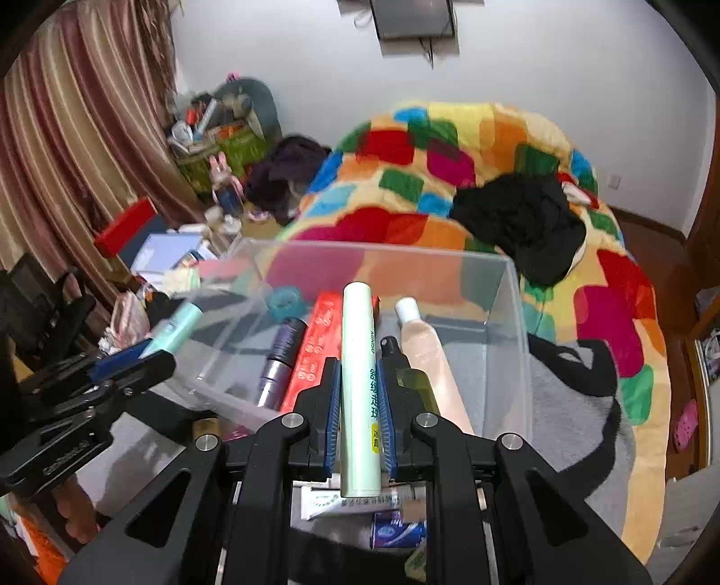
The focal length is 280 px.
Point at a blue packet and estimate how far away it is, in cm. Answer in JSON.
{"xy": [398, 531], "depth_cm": 12.3}
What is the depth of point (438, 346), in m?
0.214
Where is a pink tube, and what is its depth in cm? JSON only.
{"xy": [427, 360], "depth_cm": 20.9}
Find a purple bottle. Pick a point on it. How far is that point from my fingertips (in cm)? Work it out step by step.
Where the fingertips would meet: pixel (355, 375), depth ≈ 12.9 cm
Purple bottle: pixel (279, 356), depth ≈ 21.7 cm
Forward = object depth - fingertip depth = 21.7 - 12.9 = 8.8 cm
Right of the fingertips ≈ -6.1 cm
Down from the fingertips ≈ 1.0 cm
Distance = √(forward² + right² + down²) = √(8.8² + (-6.1)² + 1.0²) = 10.8 cm
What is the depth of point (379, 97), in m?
1.272
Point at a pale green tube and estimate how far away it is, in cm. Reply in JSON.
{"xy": [357, 374], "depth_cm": 11.0}
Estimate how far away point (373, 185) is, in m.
0.597
